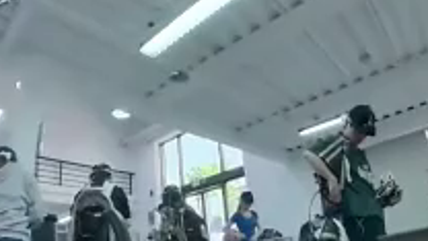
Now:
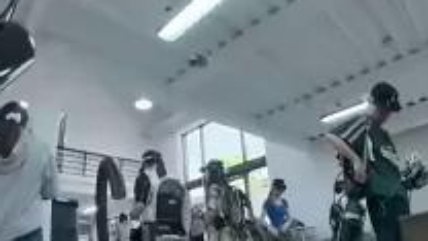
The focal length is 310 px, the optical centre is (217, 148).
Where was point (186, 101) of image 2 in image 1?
[165, 114]
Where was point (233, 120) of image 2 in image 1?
[212, 132]
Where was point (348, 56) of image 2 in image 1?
[326, 72]
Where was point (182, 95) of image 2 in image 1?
[161, 108]
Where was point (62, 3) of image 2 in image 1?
[44, 17]
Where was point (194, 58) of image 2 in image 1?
[175, 74]
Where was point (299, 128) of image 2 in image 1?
[277, 140]
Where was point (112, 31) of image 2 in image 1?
[93, 45]
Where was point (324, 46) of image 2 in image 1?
[303, 62]
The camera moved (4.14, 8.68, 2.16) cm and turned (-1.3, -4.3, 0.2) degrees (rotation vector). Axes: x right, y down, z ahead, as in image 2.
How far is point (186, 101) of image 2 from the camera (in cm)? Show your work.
Same point in image 1: (165, 114)
Lens distortion: small
Without the rotation = (165, 114) rotated by (1.3, 4.3, -0.2) degrees = (188, 107)
Shift in y = 107 − 101 = 6 px, too small to triangulate
Estimated depth ≈ 431.7 cm
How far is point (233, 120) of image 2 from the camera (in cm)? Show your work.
Same point in image 1: (212, 132)
Lens distortion: small
Without the rotation = (212, 132) rotated by (1.3, 4.3, -0.2) degrees = (235, 125)
Shift in y = 125 − 120 = 5 px, too small to triangulate
Estimated depth ≈ 490.1 cm
